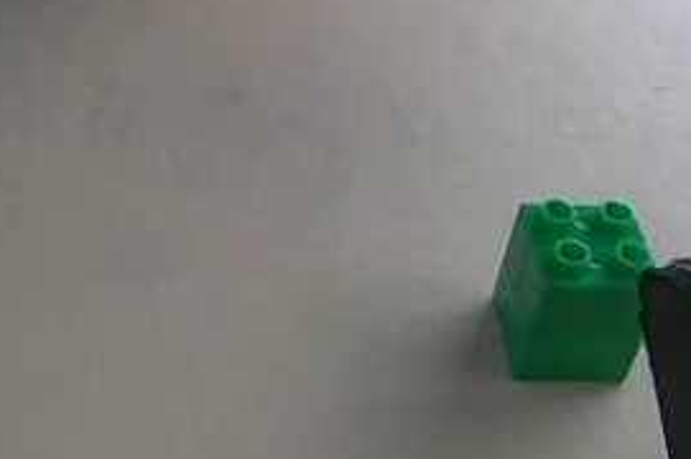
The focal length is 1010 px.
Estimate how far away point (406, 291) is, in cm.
29.2
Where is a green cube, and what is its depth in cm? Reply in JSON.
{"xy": [574, 258], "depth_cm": 25.1}
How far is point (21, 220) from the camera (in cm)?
31.3
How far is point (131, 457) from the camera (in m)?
0.25
